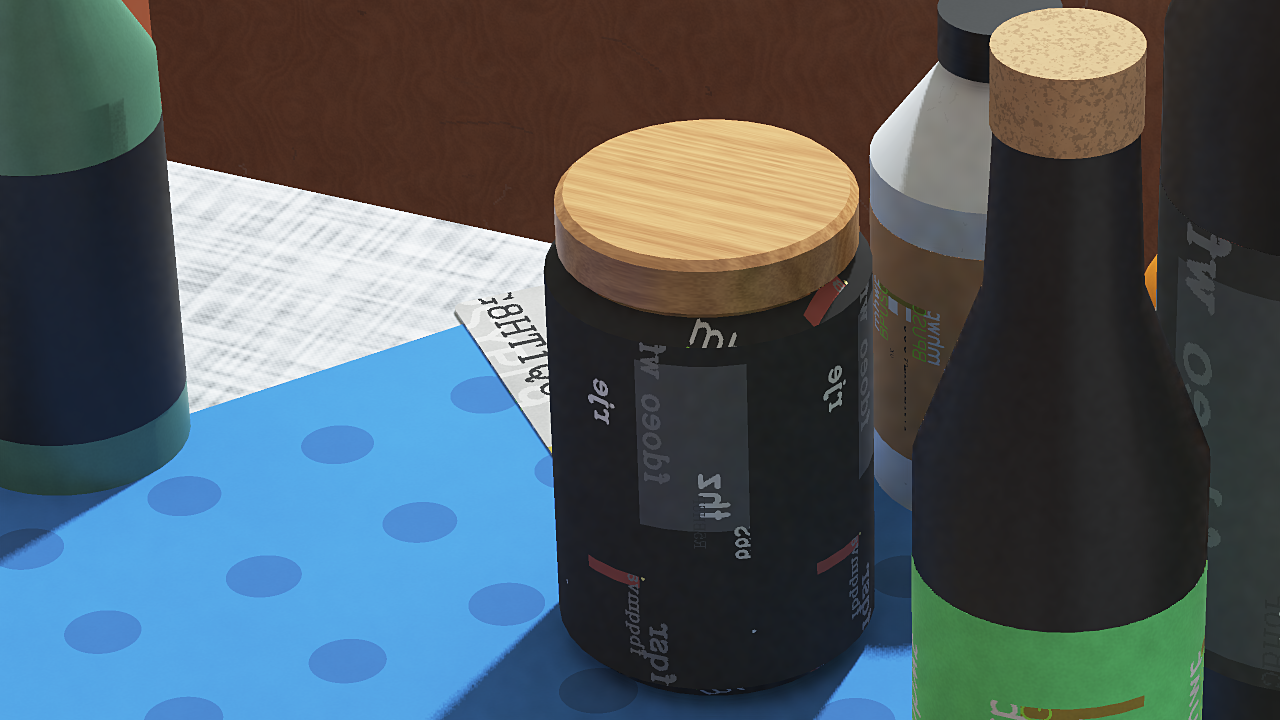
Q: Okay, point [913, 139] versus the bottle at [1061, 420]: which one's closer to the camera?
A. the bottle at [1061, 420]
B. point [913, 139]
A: A
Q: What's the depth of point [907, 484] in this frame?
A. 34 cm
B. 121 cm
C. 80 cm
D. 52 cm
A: B
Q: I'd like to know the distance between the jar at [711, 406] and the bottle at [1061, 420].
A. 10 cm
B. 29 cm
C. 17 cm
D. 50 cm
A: C
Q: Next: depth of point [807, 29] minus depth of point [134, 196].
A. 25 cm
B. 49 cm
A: A
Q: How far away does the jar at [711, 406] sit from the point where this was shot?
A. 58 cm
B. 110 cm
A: B
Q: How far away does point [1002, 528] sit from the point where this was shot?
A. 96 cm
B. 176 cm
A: A
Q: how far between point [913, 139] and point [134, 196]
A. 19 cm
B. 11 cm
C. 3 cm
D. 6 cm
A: A
